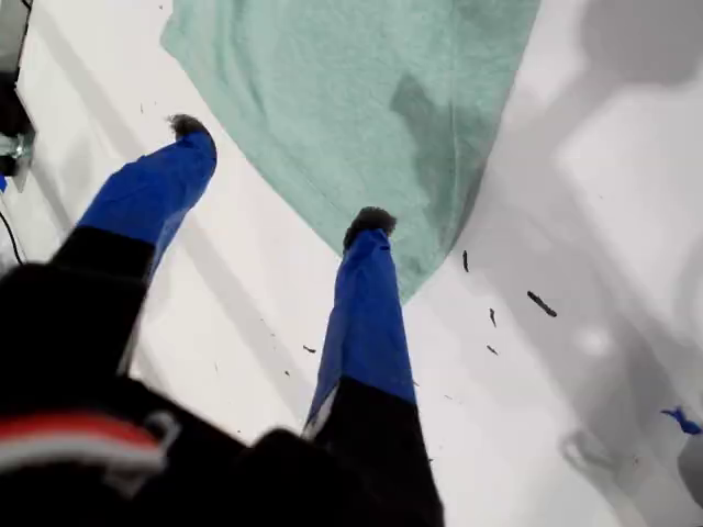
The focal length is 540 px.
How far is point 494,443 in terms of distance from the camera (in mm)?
272

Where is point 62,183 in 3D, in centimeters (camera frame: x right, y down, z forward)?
(-29.9, -8.5, 56.9)

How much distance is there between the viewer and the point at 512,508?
0.893ft

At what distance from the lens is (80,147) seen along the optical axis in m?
0.515

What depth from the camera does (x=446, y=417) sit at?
287 mm

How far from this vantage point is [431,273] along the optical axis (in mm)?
274

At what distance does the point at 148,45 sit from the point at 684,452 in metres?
0.406

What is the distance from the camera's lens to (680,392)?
0.212m

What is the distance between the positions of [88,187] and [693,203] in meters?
0.504

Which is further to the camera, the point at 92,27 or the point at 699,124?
the point at 92,27

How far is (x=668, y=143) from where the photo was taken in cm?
19.2

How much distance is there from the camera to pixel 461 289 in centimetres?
26.4

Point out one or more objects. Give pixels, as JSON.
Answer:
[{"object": "cloth", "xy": [352, 99]}]

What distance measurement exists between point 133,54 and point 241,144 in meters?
0.145

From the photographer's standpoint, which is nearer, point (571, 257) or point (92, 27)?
point (571, 257)

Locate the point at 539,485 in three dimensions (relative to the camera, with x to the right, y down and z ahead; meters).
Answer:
(0.092, 0.106, 0.260)

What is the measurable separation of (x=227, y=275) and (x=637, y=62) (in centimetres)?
28.3
